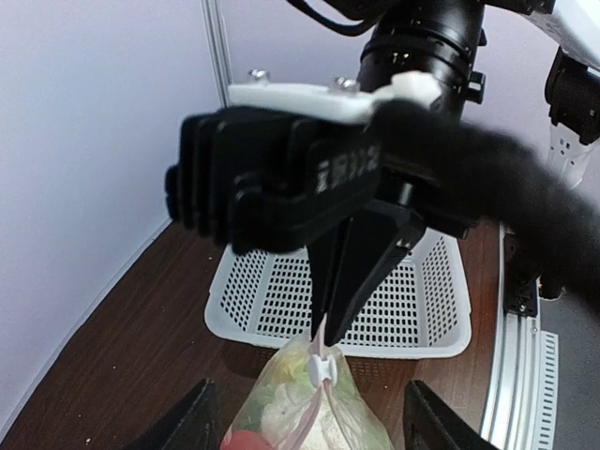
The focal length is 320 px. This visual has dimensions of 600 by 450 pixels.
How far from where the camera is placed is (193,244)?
2.072ft

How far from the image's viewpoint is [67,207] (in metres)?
0.461

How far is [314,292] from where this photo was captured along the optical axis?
0.145 meters

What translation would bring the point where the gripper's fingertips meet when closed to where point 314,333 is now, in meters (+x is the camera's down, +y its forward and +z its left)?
(-0.004, 0.058, -0.002)

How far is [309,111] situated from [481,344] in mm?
507

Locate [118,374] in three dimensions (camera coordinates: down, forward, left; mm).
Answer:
(234, 428, 318)

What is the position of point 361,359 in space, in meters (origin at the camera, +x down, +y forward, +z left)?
(0.186, 0.443, -0.079)

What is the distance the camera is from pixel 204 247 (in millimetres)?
621

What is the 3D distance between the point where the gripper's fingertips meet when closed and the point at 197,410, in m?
0.037

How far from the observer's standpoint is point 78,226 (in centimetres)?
48.9

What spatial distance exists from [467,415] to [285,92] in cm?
47.3

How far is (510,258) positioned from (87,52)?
88.2 cm

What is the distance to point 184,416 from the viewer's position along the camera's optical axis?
0.068m

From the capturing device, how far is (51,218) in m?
0.431

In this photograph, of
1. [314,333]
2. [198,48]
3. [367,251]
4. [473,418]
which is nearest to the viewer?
[367,251]

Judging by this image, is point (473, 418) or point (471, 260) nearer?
point (473, 418)

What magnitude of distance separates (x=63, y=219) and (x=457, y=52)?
617 millimetres

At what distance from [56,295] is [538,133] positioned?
102.1 cm

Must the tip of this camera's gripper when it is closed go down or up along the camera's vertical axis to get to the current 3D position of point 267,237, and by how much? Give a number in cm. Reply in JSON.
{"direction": "up", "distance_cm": 5.2}

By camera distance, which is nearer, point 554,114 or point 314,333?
point 314,333

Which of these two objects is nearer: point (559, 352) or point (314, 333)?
point (314, 333)

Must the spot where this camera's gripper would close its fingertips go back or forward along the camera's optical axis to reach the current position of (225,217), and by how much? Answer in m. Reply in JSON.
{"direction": "back", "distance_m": 0.038}

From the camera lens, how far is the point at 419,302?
49.6cm

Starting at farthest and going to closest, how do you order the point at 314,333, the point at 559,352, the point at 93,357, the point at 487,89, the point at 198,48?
1. the point at 198,48
2. the point at 487,89
3. the point at 93,357
4. the point at 559,352
5. the point at 314,333

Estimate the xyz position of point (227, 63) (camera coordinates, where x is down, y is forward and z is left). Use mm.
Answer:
(-447, 722, 211)

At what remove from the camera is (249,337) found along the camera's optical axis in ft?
1.213

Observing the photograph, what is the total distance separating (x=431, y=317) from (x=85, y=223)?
25.04 inches
